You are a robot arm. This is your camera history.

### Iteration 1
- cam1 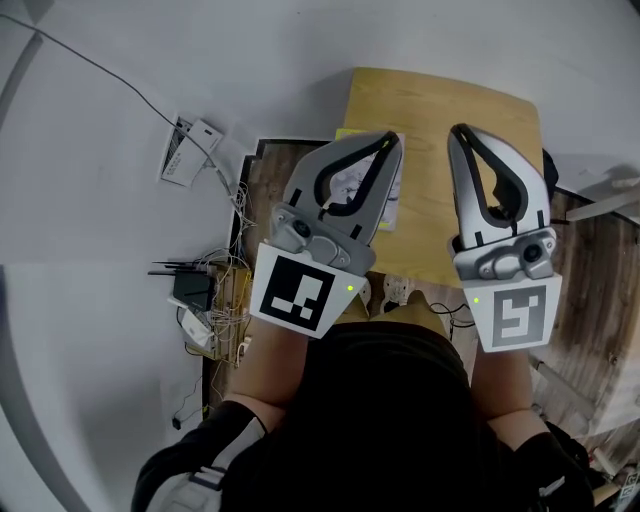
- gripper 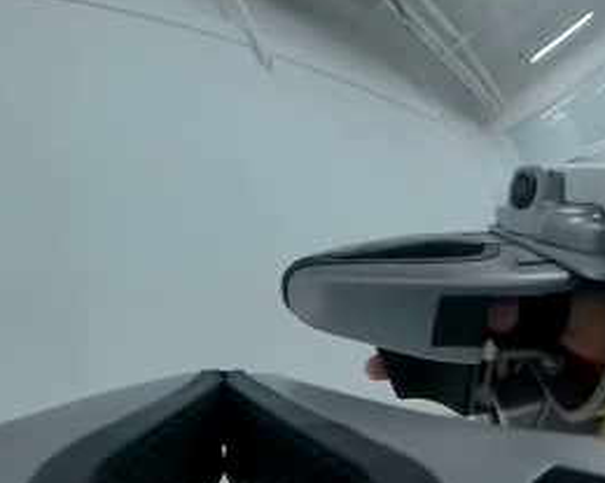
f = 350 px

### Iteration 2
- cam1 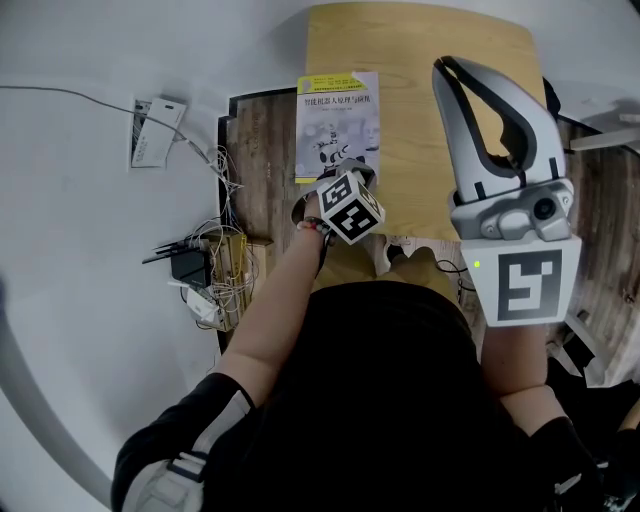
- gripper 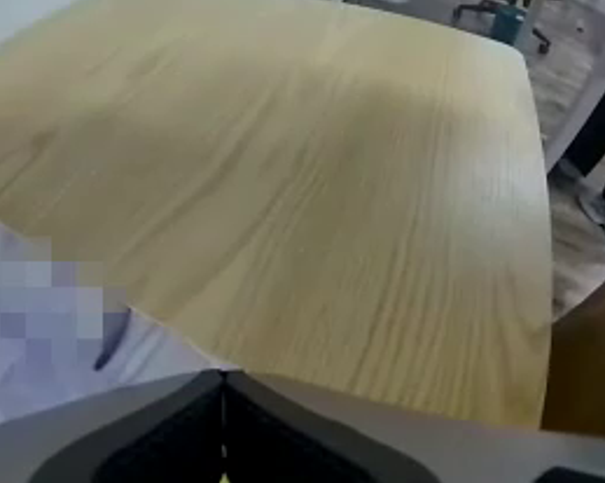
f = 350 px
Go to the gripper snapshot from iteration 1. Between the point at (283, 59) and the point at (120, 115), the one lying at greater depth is the point at (283, 59).
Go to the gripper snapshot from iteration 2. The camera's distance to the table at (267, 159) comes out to 228mm.
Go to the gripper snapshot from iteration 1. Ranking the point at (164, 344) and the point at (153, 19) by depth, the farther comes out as the point at (153, 19).
